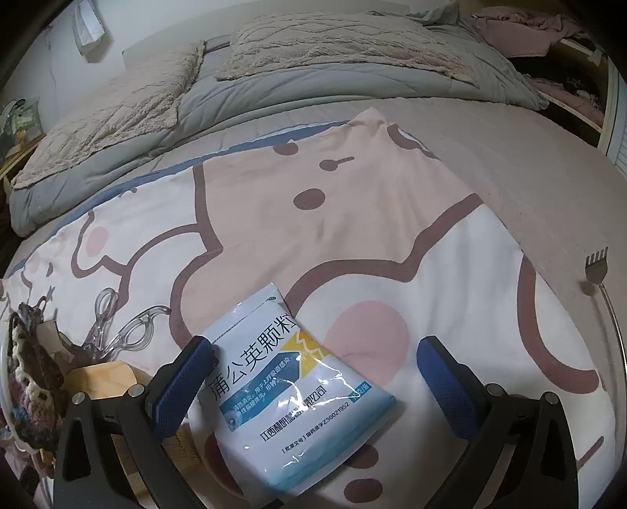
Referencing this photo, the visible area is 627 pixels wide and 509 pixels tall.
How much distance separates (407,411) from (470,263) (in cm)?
8.1

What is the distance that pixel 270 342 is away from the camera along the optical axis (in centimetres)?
9.8

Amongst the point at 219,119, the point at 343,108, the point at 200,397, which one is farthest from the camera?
the point at 219,119

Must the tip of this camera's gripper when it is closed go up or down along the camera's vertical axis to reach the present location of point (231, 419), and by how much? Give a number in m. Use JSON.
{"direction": "down", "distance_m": 0.023}

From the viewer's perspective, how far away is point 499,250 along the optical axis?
10.8 centimetres

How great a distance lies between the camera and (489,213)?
12.5cm

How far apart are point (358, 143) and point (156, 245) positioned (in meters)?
0.211

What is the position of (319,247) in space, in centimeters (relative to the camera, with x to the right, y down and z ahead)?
(0.3, -1.3, 14.5)

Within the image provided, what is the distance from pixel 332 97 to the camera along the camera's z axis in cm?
43.1

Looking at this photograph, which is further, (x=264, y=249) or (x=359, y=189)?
(x=359, y=189)

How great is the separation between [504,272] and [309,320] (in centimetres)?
10.7

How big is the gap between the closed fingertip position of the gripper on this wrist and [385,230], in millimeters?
74

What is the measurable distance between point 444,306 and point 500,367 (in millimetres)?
41

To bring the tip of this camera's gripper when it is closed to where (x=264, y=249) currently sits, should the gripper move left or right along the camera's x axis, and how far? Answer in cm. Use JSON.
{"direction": "left", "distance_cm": 3.4}

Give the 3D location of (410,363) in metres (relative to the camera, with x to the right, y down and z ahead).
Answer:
(0.040, 0.040, 0.090)

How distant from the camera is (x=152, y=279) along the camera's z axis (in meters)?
0.151

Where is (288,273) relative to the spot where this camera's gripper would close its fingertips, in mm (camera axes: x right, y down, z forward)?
(-17, -34, 8)

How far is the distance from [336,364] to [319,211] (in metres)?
0.114

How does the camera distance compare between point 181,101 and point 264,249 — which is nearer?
point 264,249

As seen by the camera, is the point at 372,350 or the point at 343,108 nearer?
the point at 372,350

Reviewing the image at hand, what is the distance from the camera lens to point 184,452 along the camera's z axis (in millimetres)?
69

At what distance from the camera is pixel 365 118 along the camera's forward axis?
0.217m

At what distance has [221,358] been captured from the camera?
0.321ft

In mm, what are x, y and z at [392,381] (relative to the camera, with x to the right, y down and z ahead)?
(31, 46, 88)

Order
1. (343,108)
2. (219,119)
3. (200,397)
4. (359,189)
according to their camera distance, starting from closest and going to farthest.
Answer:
1. (200,397)
2. (359,189)
3. (343,108)
4. (219,119)

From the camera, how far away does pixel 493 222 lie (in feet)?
0.393

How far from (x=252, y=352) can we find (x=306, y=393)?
30mm
